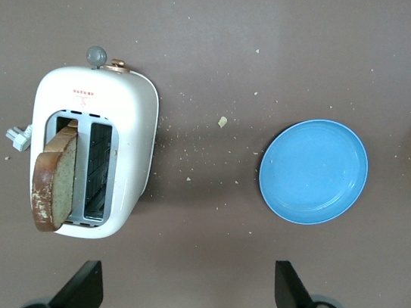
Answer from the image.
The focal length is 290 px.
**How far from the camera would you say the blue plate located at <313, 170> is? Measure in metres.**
0.542 m.

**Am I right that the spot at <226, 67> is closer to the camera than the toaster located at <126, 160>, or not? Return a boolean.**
False

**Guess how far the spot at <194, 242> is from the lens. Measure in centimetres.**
57.7 cm.

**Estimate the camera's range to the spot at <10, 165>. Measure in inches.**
20.8 in.

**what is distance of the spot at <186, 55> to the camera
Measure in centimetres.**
49.0 cm.

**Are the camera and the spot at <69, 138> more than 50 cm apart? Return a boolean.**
False

